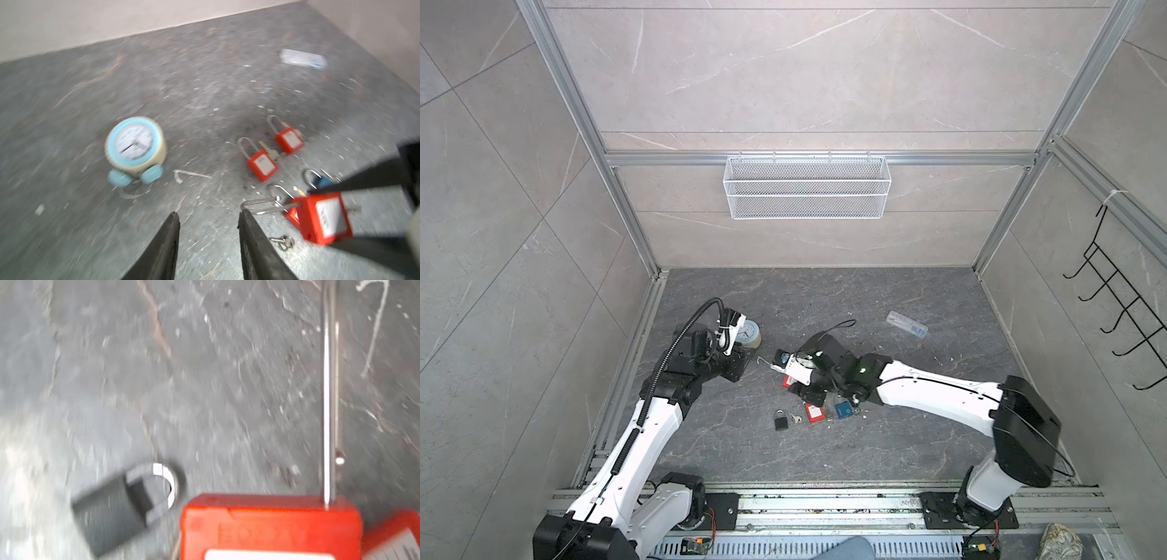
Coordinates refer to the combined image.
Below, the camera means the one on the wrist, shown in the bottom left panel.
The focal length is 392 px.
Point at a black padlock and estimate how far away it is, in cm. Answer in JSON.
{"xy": [116, 511], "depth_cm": 19.5}
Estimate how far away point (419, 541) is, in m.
0.202
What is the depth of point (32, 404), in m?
0.215
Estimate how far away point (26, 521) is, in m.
0.201
